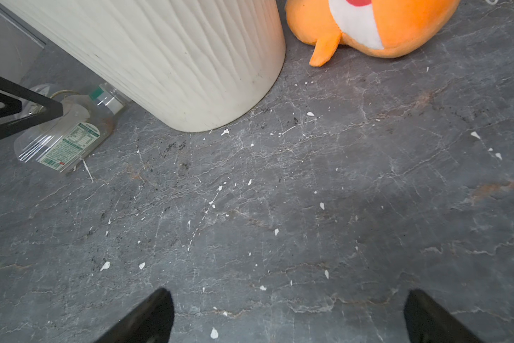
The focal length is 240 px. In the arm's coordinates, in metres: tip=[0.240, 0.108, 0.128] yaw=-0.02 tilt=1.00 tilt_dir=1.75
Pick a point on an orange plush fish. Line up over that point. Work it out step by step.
Orange plush fish: pixel (379, 7)
Spot straight below the gripper: (328, 300)
Offset right in the picture: about 0.074 m
Offset up in the picture: about 0.215 m
Picture right, in the arm's axes = (cos(yaw), sin(yaw)) = (cos(-0.02), sin(-0.02)) = (1.000, -0.020)
Picture up, in the arm's axes = (-sin(yaw), cos(yaw)) = (0.020, 1.000)
Move = offset right * picture right + offset up * picture up = 0.074 * (1.000, -0.020) + 0.215 * (0.020, 1.000) = (0.078, 0.214) m
Target = tip + move = (0.240, 0.108) + (0.078, 0.214) = (0.318, 0.322) m
Distance to move = sqrt(0.078^2 + 0.214^2) = 0.228 m
Lined up before moving (within 0.02 m)? 0.228 >= 0.02, so no
